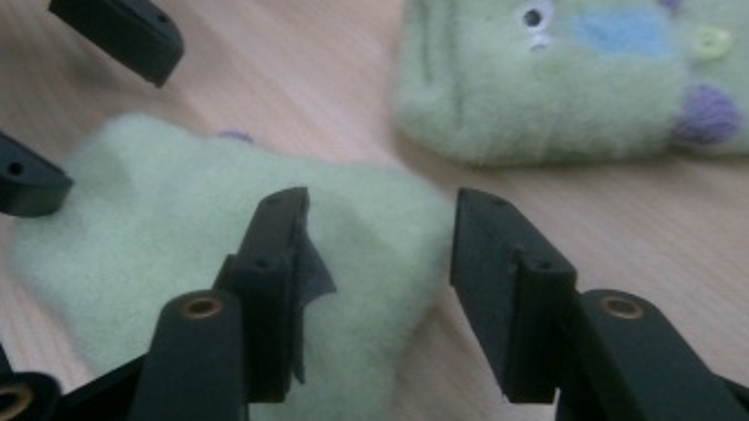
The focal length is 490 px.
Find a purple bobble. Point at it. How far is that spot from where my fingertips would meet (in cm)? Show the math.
Where the fingertips would meet: pixel (374, 222), depth ≈ 11.2 cm
Purple bobble: pixel (709, 123), depth ≈ 11.8 cm
Forward = object depth − fingertip depth = 11.8 − 11.2 = 0.6 cm
Right of the fingertips ≈ 8.3 cm
Down from the fingertips ≈ -2.4 cm
Straight-line distance = √(forward² + right² + down²) = √(0.6² + 8.3² + (-2.4)²) = 8.7 cm
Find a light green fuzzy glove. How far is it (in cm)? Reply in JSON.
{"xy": [578, 61], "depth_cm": 12.3}
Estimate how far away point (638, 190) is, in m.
0.130
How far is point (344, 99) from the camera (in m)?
0.157
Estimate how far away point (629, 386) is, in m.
0.052
